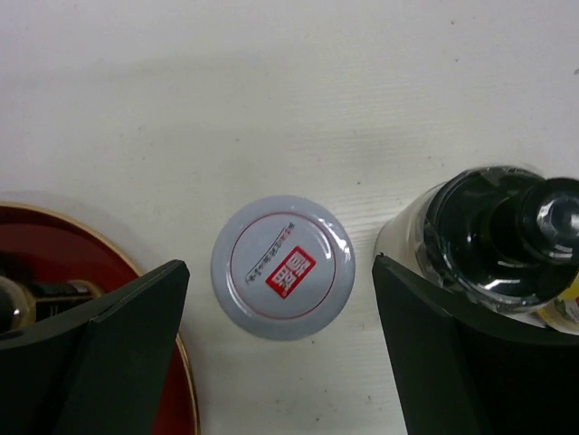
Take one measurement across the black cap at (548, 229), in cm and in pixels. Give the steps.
Real span ≈ 2.3 cm
Endpoints: (548, 179), (548, 260)
Span in the image = 260 - 179 = 81 px
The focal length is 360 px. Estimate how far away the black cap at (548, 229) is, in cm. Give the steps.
Distance = focal length * real span / span in the image = 360 * 2.3 / 81 = 10.2 cm
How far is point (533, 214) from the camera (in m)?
0.100
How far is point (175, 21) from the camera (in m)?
0.284
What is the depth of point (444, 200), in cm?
13.7
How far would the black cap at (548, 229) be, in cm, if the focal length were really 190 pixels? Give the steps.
Distance = focal length * real span / span in the image = 190 * 2.3 / 81 = 5.4 cm
